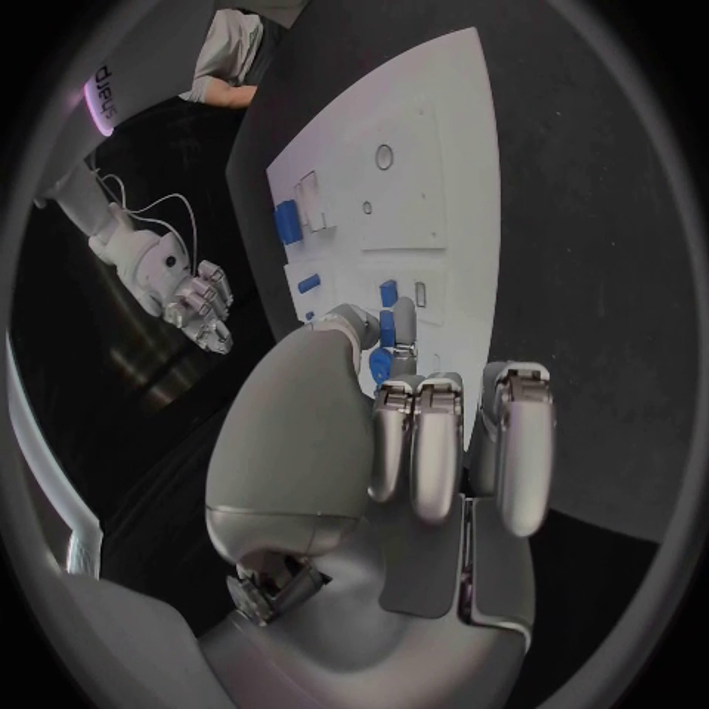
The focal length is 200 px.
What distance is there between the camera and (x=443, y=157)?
127 millimetres

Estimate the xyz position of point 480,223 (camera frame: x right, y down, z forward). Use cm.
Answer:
(10.2, -8.9, 13.4)

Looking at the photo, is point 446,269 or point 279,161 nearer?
point 446,269

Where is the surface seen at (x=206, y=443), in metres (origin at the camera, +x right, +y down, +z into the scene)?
(-0.844, 0.385, 0.881)

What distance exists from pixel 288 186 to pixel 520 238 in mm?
328

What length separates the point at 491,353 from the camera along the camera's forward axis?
17.6cm

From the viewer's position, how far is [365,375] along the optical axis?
35.0cm

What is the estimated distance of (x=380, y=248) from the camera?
0.219 meters

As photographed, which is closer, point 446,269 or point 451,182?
point 451,182

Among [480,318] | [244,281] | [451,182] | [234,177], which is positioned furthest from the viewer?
[244,281]

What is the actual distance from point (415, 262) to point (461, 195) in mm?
73

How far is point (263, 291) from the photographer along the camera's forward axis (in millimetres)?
565

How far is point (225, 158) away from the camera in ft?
2.249

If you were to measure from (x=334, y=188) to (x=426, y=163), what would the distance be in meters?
0.127

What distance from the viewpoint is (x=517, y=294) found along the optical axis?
137 mm

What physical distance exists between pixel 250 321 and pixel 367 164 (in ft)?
3.826

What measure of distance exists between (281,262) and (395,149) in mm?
335

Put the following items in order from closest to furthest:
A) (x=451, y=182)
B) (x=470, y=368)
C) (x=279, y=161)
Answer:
1. (x=451, y=182)
2. (x=470, y=368)
3. (x=279, y=161)

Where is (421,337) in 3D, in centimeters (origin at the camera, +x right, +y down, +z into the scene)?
(7.7, -1.9, 23.4)

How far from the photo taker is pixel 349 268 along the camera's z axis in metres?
0.267

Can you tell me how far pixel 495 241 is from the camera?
13.2cm

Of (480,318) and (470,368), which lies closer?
(480,318)

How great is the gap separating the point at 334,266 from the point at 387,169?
0.146 metres
